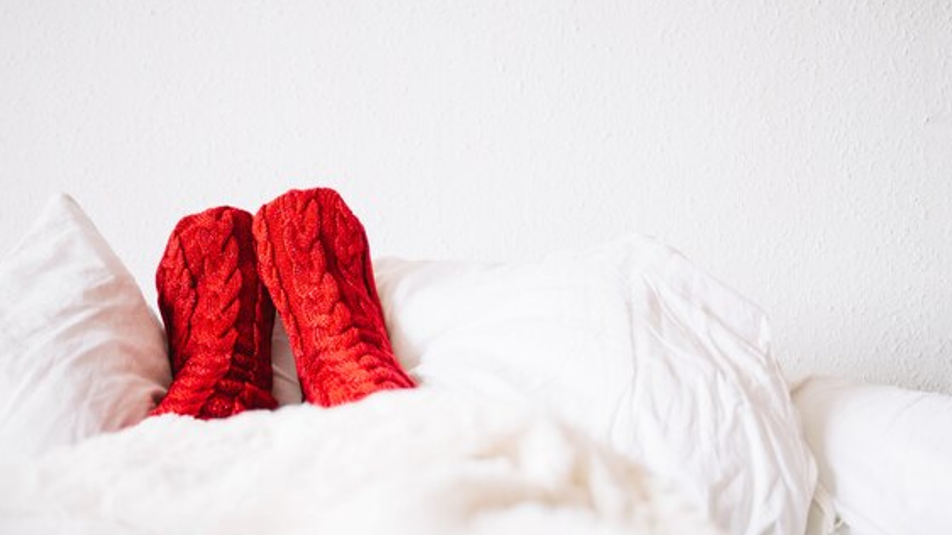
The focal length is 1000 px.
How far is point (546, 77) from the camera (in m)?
1.27
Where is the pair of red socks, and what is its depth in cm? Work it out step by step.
Position in the image: (249, 295)
Opposite edges: (161, 315), (375, 295)
Apparent size = sqrt((375 - 161)^2 + (315 - 295)^2) = 215 px
Real size: about 21.2 cm
Depth = focal length * real size / apparent size = 1000 * 21.2 / 215 = 98.6 cm
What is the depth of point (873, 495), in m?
0.81
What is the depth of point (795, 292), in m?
1.30
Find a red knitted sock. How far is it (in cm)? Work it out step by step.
Position in the image: (326, 297)
Opposite edges: (290, 192), (361, 397)
Apparent size = sqrt((361 - 290)^2 + (397 - 192)^2) = 217 px
Real size: about 21.6 cm
Depth = focal length * real size / apparent size = 1000 * 21.6 / 217 = 99.5 cm
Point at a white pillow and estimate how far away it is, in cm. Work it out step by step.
Position in the image: (622, 368)
Opposite edges: (381, 259), (812, 459)
Apparent size = sqrt((812 - 381)^2 + (459 - 259)^2) = 475 px
Real size: about 39.5 cm
Depth = focal length * real size / apparent size = 1000 * 39.5 / 475 = 83.2 cm
